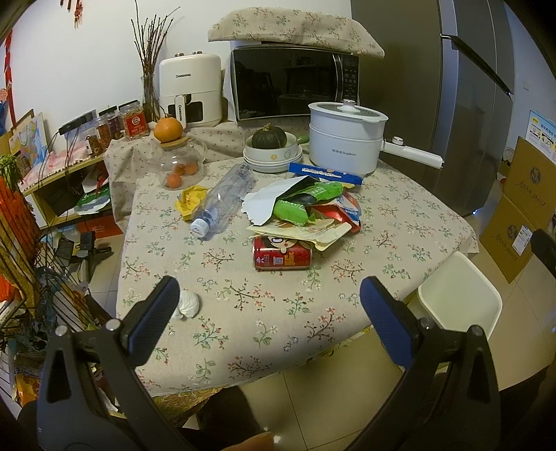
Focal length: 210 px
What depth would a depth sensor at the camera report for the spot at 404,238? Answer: Approximately 36.4 cm
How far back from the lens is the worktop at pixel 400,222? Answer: Approximately 40.3 cm
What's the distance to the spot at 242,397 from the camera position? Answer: Approximately 39.0 cm
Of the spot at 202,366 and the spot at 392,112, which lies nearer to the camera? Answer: The spot at 202,366
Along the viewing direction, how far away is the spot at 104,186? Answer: Approximately 70.3 cm
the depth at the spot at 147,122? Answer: Approximately 70.5 cm
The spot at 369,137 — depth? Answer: Approximately 48.0 cm
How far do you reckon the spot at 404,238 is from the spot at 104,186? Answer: Approximately 103.9 cm
